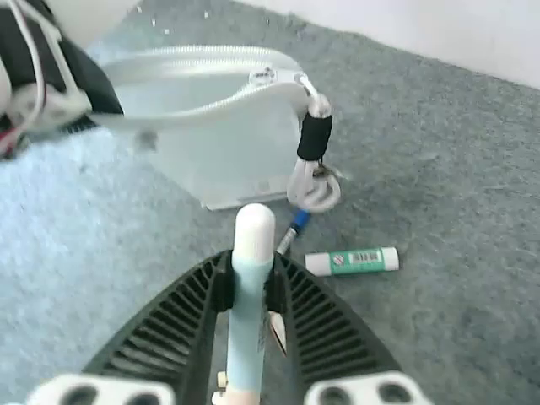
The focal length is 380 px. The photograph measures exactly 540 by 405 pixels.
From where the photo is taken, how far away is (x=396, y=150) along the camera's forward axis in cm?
41.5

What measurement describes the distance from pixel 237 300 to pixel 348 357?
2.03 inches

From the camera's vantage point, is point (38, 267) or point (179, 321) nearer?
point (179, 321)

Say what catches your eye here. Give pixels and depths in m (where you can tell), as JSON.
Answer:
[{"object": "white pen", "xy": [254, 224], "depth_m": 0.120}, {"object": "pouch", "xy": [215, 143]}]

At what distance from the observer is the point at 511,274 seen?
1.057ft

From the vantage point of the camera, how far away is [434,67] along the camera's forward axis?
0.457m

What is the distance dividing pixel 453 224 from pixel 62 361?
1.244ft

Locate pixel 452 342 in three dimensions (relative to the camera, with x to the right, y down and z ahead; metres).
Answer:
(0.140, 0.111, 0.306)

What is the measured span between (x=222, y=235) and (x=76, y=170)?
0.717 feet

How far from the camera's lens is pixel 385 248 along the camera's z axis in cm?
33.4

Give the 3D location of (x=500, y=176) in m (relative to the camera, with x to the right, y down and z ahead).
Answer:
(0.218, -0.026, 0.373)

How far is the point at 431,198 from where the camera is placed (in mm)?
375

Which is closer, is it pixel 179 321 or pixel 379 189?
pixel 179 321

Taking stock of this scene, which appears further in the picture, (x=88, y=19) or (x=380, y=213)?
(x=88, y=19)

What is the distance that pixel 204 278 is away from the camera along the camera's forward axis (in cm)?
11.7

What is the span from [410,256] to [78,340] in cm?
31.4

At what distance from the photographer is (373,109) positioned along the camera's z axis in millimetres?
453

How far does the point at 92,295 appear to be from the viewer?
0.374m
